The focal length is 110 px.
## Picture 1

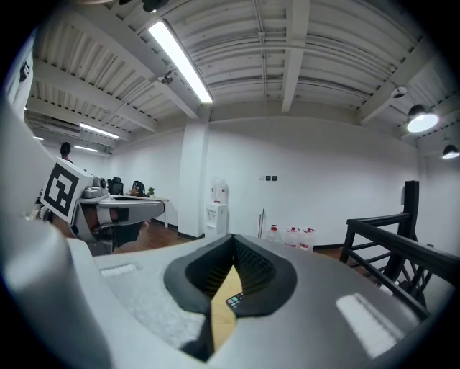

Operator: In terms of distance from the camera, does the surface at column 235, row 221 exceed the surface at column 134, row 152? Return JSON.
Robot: {"result": false}
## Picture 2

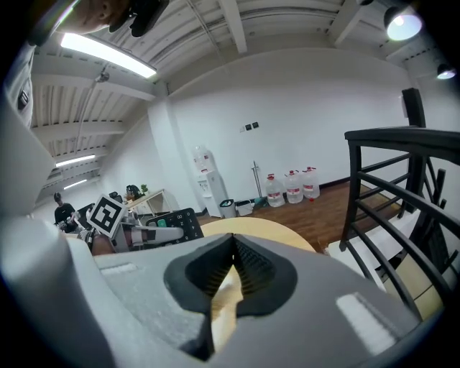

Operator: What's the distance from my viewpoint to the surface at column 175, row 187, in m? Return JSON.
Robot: {"result_m": 1.93}
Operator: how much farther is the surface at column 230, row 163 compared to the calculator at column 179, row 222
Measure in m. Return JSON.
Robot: {"result_m": 1.56}
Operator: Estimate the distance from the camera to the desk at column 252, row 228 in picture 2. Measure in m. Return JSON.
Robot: {"result_m": 0.41}
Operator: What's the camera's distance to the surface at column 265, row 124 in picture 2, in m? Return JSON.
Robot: {"result_m": 1.48}
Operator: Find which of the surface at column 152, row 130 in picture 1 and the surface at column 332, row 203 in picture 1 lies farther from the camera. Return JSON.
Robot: {"result": "surface at column 152, row 130 in picture 1"}
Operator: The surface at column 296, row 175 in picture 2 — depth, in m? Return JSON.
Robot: {"result_m": 1.49}
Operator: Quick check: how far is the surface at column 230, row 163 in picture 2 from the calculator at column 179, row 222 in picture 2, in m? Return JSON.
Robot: {"result_m": 1.61}
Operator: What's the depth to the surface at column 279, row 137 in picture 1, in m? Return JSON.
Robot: {"result_m": 1.76}
